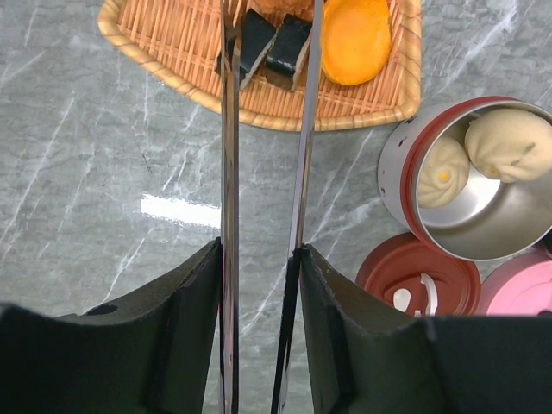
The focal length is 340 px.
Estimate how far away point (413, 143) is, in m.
0.230
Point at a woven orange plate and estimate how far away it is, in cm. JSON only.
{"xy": [171, 36], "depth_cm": 24.6}
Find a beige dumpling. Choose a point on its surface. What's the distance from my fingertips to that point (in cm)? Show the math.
Where the fingertips would meet: pixel (261, 249), depth ≈ 14.9 cm
Beige dumpling: pixel (509, 142), depth ≈ 21.7 cm
Forward = object depth − fingertip depth = 21.7 − 14.9 = 6.8 cm
Right of the fingertips ≈ 15.8 cm
Down from the fingertips ≈ -6.1 cm
Straight-line distance = √(forward² + right² + down²) = √(6.8² + 15.8² + (-6.1)²) = 18.3 cm
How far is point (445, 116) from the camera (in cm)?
22.0
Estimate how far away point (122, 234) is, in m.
0.306
